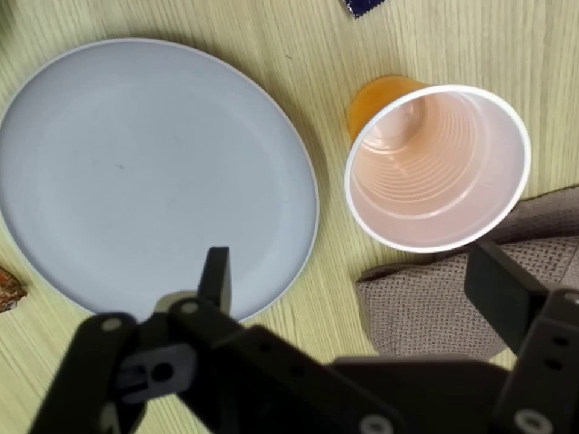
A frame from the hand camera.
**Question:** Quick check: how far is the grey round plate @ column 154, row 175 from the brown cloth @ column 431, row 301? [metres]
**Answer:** 0.259

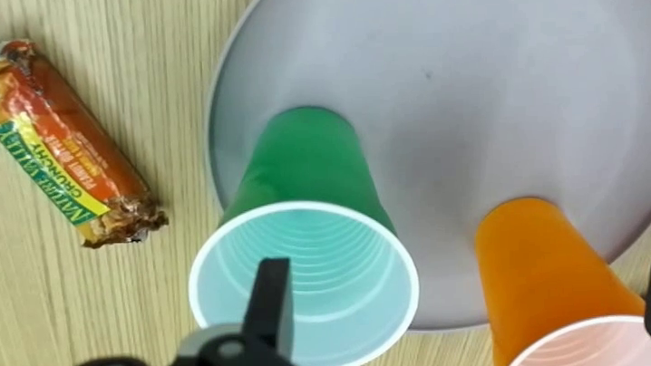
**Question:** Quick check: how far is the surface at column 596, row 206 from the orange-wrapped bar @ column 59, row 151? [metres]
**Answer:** 0.300

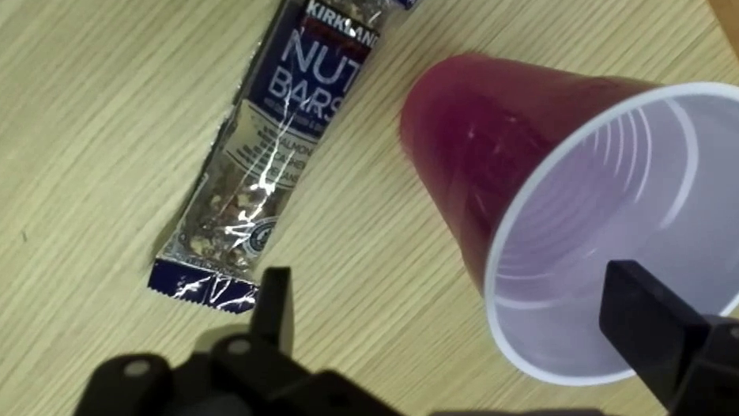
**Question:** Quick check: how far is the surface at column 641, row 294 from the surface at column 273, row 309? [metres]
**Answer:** 0.089

